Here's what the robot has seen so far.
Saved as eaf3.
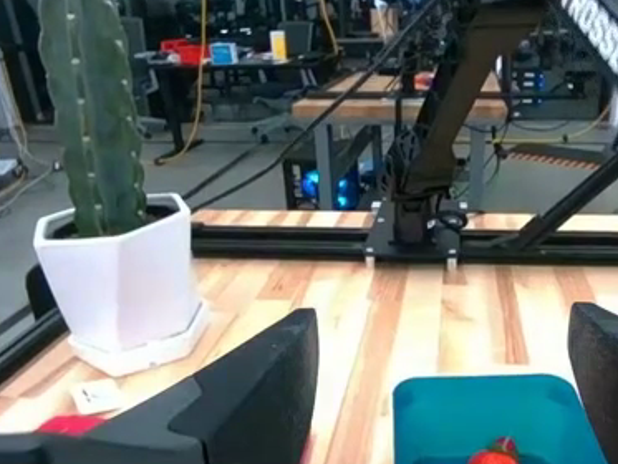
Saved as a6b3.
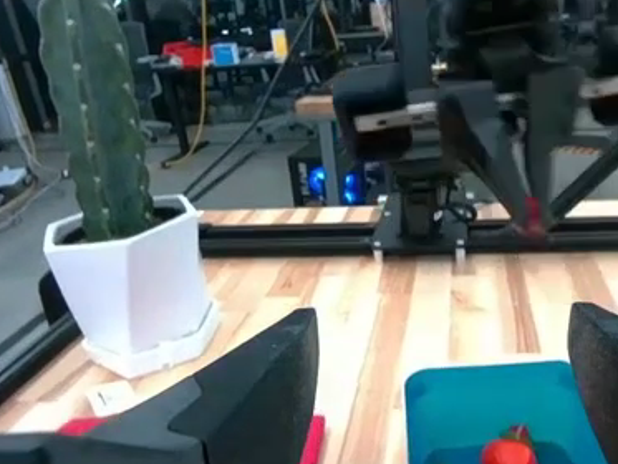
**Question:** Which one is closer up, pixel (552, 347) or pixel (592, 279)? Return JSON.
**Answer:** {"value": "pixel (552, 347)"}

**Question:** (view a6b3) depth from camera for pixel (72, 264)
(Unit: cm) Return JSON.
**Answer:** {"value_cm": 50.0}

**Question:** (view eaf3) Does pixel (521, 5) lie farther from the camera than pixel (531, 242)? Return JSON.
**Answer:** {"value": false}

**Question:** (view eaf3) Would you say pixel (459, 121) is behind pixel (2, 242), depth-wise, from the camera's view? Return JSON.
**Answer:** {"value": false}

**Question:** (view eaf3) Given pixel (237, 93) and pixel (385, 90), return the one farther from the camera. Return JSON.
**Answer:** {"value": "pixel (237, 93)"}

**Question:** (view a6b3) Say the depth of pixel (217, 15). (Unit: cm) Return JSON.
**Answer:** {"value_cm": 471.9}

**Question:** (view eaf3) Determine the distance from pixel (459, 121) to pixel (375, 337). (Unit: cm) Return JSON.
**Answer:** {"value_cm": 25.4}

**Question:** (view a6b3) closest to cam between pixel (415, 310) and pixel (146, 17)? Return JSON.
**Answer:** {"value": "pixel (415, 310)"}

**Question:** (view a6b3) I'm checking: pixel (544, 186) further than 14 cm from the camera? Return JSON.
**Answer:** {"value": true}

